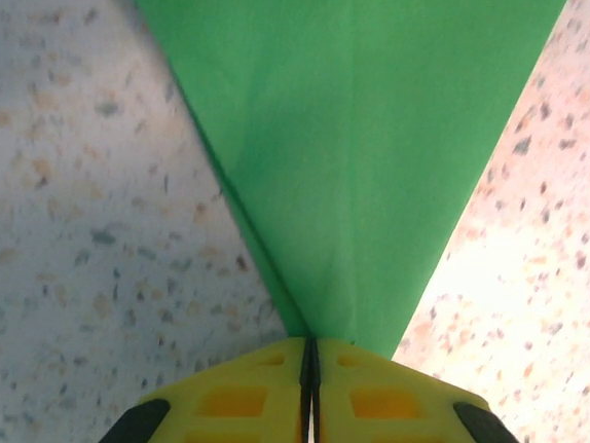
depth of the spot at [376, 286]
[centimeters] Roughly is fine. -> Roughly 9 centimetres
depth of the spot at [291, 67]
[centimeters] Roughly is fine. -> Roughly 8 centimetres
depth of the spot at [223, 311]
[centimeters] Roughly is fine. -> Roughly 9 centimetres
depth of the spot at [169, 93]
[centimeters] Roughly is fine. -> Roughly 8 centimetres
depth of the spot at [162, 120]
[centimeters] Roughly is fine. -> Roughly 8 centimetres
